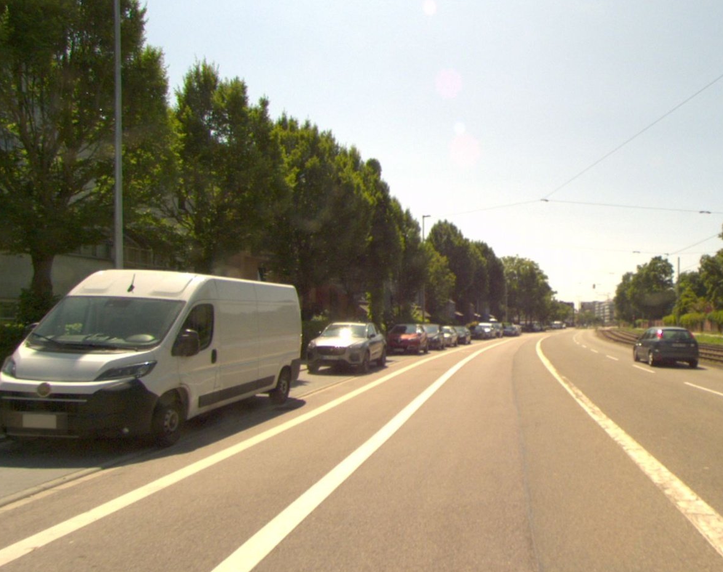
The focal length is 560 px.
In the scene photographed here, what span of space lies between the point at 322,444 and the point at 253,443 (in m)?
1.11

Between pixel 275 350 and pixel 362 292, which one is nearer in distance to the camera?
pixel 275 350

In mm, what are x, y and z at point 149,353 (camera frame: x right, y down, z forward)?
(-2630, 921, 8337)

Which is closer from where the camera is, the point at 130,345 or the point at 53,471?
the point at 53,471

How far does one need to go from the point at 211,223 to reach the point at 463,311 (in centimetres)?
6219

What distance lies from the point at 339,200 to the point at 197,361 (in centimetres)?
1792

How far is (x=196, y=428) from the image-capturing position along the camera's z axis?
33.7 ft

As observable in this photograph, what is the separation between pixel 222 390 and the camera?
968 centimetres

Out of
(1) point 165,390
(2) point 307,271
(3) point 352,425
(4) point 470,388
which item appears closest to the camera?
(1) point 165,390

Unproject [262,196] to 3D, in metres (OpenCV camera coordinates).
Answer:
(-2.66, -2.63, 18.37)

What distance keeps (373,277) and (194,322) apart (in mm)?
24717

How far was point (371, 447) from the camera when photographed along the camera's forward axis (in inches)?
309

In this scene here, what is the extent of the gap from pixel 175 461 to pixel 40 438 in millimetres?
1431

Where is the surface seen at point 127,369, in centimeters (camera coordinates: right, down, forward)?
(-279, 109, 805)

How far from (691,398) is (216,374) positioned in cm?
842

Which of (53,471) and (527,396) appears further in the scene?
(527,396)

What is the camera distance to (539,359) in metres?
19.5

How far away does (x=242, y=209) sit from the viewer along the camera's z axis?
1810cm

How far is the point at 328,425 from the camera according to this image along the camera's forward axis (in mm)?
9906

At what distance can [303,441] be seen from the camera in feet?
28.5

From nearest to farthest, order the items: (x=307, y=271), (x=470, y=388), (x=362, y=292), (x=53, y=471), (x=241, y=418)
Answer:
1. (x=53, y=471)
2. (x=241, y=418)
3. (x=470, y=388)
4. (x=307, y=271)
5. (x=362, y=292)

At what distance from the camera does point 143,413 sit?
309 inches

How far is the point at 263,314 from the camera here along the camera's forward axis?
37.1 ft
